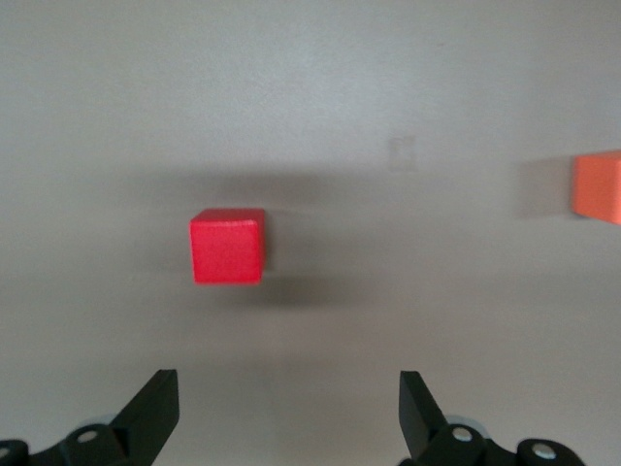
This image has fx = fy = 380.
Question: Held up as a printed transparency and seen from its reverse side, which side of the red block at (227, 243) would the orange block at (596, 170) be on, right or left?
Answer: left

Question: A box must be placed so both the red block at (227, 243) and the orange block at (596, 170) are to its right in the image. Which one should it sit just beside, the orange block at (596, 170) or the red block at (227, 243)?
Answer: the red block

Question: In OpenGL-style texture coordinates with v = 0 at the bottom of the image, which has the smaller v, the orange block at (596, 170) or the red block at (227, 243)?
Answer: the red block

